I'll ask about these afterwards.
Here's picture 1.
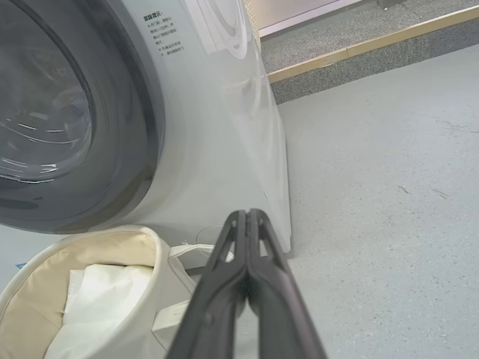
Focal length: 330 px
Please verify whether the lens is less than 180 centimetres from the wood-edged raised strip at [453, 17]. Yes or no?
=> Yes
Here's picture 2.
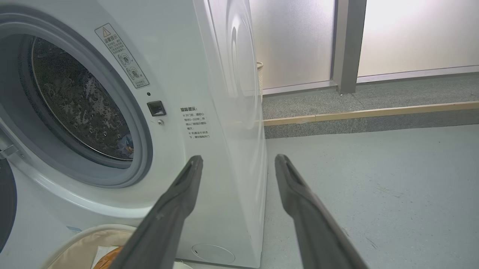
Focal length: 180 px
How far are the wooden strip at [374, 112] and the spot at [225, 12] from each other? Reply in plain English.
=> The distance is about 89.5 centimetres.
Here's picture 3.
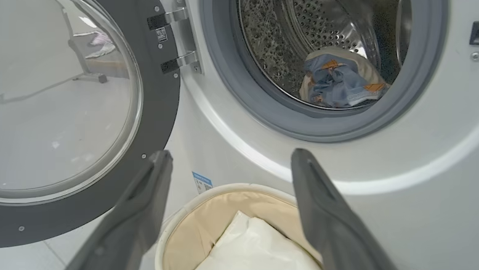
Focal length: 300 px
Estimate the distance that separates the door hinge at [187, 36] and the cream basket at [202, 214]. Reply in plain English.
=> Best guess: 32.5 centimetres.
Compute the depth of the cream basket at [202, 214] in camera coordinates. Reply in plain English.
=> That's 56.8 centimetres.
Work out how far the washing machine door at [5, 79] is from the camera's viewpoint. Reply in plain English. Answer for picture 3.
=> Its depth is about 36.2 centimetres.
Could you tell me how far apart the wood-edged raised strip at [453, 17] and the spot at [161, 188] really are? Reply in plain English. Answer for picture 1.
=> About 99.8 centimetres, straight-line.
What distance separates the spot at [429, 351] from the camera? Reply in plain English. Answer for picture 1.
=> Estimated at 43.7 centimetres.
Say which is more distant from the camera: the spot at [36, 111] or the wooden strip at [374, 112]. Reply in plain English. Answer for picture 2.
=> The more distant is the wooden strip at [374, 112].
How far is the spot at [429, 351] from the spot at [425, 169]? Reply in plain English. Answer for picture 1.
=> My estimate is 38.4 centimetres.
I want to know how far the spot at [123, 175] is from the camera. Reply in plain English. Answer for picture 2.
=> Roughly 38.6 centimetres from the viewpoint.
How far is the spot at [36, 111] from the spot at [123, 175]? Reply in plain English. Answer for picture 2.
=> I get 24.7 centimetres.
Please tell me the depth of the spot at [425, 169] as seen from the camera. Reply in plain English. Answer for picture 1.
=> Looks like 68.4 centimetres.
